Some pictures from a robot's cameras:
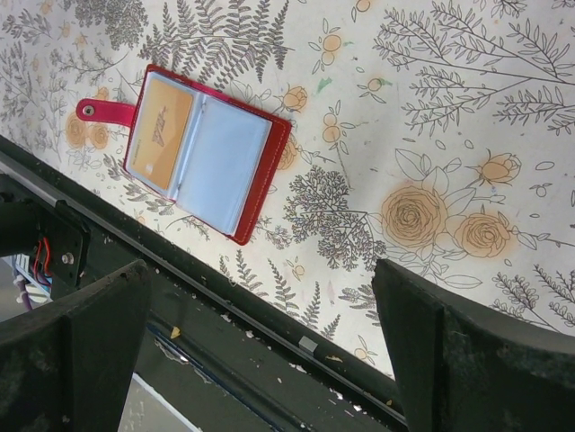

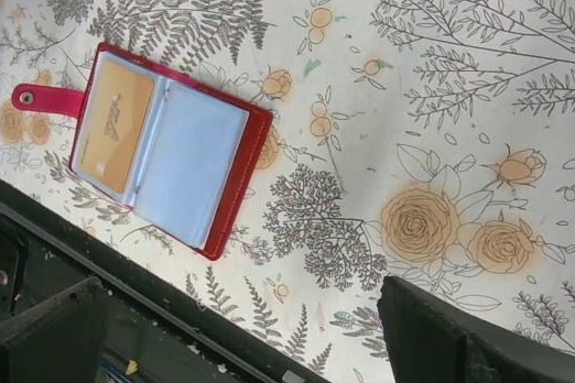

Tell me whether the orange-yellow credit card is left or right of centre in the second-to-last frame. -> Left
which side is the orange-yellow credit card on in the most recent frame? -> Left
